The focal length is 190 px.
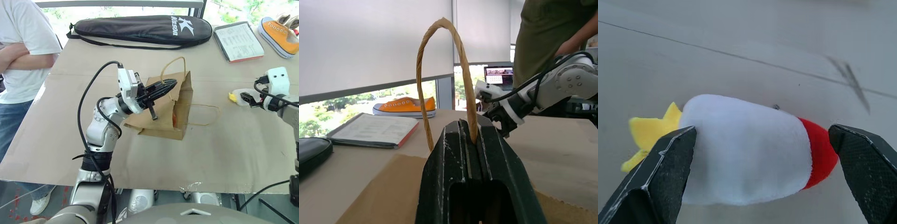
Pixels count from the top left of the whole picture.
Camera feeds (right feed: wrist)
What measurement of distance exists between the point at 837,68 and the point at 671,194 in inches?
6.61

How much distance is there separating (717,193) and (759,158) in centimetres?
2.8

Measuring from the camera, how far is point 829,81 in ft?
0.532

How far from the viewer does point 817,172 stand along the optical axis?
11.2 centimetres

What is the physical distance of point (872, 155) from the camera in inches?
2.71

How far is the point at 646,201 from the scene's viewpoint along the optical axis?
5.7 cm

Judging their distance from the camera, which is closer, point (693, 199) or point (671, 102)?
point (693, 199)

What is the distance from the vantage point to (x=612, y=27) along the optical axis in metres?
0.158

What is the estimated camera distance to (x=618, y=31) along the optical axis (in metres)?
0.157

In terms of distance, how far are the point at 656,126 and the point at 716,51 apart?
0.083 m

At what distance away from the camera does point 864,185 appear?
0.074 m

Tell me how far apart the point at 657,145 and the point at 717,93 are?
79 mm

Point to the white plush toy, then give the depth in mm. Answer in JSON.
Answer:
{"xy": [748, 154], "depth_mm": 93}

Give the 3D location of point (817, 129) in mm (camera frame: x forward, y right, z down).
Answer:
(109, 43, 10)

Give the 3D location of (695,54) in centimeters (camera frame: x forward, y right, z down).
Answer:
(15.7, -4.2, -4.9)

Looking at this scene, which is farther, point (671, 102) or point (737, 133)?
point (671, 102)

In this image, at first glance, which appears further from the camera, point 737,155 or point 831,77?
point 831,77

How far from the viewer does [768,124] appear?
107mm
